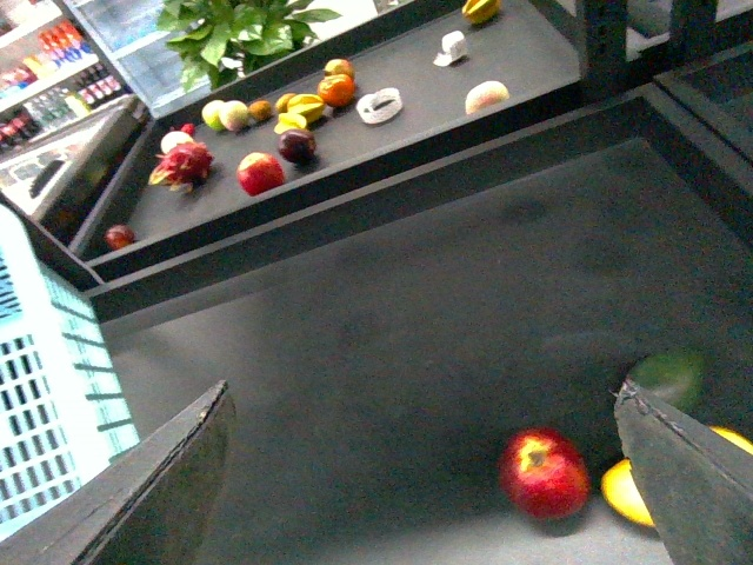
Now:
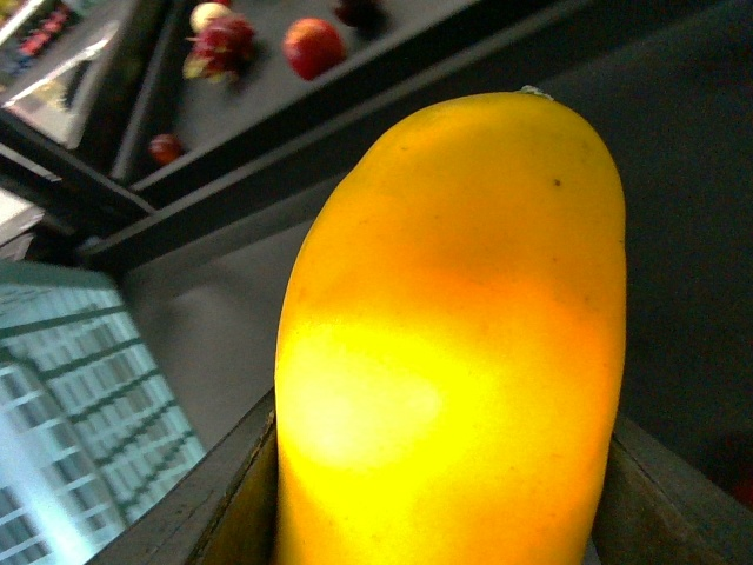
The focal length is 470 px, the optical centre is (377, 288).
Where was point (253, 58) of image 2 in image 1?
[208, 176]
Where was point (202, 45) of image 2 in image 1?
[167, 161]
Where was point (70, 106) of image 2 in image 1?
[36, 193]
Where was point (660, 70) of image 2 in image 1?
[491, 210]
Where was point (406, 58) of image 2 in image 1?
[328, 186]
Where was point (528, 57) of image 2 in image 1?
[410, 193]
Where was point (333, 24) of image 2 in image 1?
[278, 159]
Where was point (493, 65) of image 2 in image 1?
[386, 196]
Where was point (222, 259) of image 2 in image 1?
[159, 327]
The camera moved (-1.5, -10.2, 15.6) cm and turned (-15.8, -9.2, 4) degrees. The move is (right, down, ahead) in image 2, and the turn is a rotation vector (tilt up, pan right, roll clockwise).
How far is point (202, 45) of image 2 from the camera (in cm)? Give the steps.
Match in image 1: (167, 161)
Lens distortion: small
Corrected for the turn = (167, 161) rotated by (15.8, 9.2, -4) degrees = (221, 34)
Disparity in x = 221 - 202 = 19 px
Pixels from centre = 221 - 377 = -156 px
Depth = (focal length · move right - pixels from centre · move ahead) / disparity = (470 · (-1.5) - (-156) · 15.6) / 19 = (-705 - (-2433.6)) / 19 = 1728.6 / 19 = 91.0 cm
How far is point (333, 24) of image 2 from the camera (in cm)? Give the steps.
Match in image 1: (278, 159)
Lens distortion: small
Corrected for the turn = (278, 159) rotated by (15.8, 9.2, -4) degrees = (334, 15)
Disparity in y = 15 - 24 = -9 px, too small to triangulate
Depth by eye ≈ 82.9 cm
